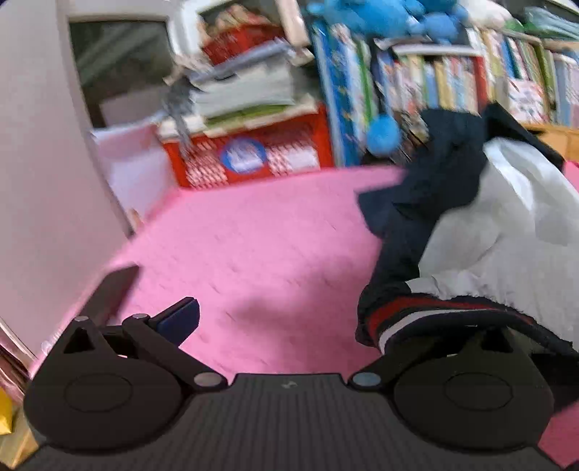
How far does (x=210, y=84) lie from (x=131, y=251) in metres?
0.34

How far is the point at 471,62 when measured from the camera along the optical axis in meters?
0.36

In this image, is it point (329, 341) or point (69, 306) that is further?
point (69, 306)

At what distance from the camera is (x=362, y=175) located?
470mm

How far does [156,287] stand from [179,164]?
348mm

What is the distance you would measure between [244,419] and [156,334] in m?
0.05

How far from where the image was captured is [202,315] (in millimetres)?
267

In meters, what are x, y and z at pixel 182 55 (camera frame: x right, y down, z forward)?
(-0.263, -0.444, 0.522)

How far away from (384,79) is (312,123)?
0.17 m

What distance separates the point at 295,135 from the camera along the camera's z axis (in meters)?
0.49

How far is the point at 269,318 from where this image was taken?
24.9 cm

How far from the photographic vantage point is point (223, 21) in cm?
43.2

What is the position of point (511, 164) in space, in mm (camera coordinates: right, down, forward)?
(298, -96, 264)

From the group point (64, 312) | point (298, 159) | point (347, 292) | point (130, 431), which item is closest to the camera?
point (130, 431)

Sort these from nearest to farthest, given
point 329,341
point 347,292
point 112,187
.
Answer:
point 329,341 → point 347,292 → point 112,187

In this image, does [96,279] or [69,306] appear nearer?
[69,306]

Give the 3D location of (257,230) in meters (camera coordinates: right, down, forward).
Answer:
(-0.045, -0.007, 0.387)

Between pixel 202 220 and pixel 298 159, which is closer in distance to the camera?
pixel 202 220

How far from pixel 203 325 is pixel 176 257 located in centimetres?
15.5

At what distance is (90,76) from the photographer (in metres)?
0.36

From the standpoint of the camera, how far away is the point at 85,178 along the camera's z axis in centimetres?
35.6

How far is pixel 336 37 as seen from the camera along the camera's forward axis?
1.262ft

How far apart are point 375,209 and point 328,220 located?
0.218 ft
